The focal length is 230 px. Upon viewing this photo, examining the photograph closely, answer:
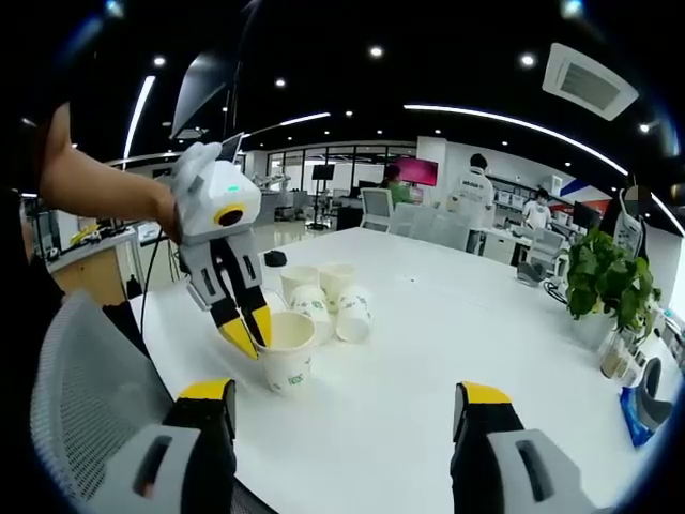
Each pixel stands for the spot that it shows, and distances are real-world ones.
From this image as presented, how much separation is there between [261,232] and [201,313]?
4118mm

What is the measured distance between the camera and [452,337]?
38.4 cm

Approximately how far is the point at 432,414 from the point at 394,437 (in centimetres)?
6.2

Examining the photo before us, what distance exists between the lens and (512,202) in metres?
3.613

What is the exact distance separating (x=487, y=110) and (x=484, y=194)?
72.96 inches

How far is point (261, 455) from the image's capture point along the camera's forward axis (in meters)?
0.165

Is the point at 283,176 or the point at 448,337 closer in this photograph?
the point at 448,337

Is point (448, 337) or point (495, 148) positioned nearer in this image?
point (448, 337)

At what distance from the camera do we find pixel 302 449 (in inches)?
7.14

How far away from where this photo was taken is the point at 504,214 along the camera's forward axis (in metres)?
3.819

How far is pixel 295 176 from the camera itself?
203.89 inches

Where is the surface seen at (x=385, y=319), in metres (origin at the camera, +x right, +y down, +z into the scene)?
(0.085, 0.088, 0.436)

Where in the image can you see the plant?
(610, 278)

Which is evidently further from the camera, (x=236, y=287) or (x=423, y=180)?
(x=423, y=180)

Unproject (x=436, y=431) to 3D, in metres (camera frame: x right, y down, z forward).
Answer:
(0.111, 0.185, 0.204)

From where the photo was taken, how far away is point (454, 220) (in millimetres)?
1066

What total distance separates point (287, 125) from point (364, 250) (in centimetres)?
534.5

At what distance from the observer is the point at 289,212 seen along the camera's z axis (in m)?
5.118
